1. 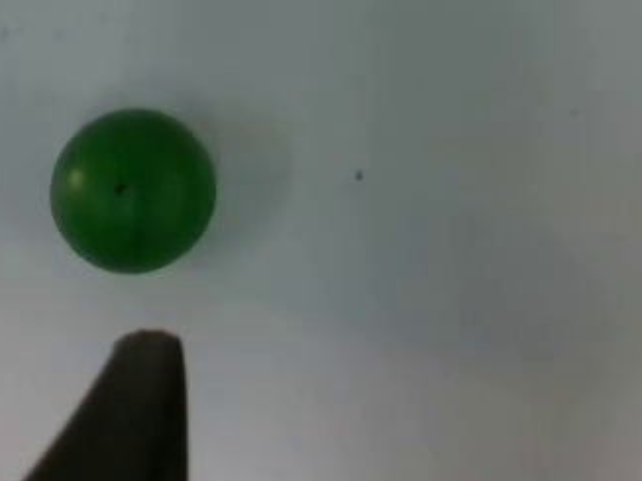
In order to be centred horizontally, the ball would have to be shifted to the right.
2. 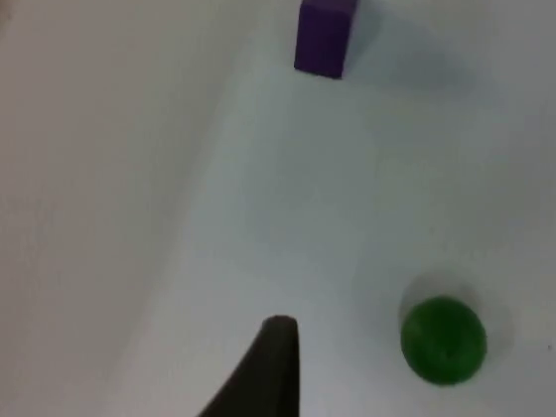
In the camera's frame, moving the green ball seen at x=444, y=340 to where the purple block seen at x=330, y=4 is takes 0.057 m left, 0.178 m up and 0.027 m forward.
